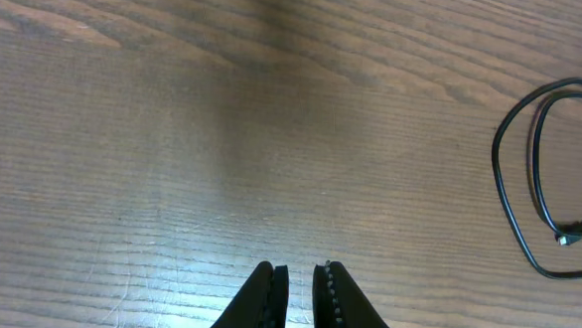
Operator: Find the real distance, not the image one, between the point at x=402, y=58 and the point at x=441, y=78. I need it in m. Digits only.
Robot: 0.04
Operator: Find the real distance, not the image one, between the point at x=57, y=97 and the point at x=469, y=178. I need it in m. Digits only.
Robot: 0.30
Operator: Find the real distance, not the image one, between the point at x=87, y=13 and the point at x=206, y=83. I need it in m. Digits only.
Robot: 0.09
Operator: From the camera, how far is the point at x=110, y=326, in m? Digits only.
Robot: 0.21
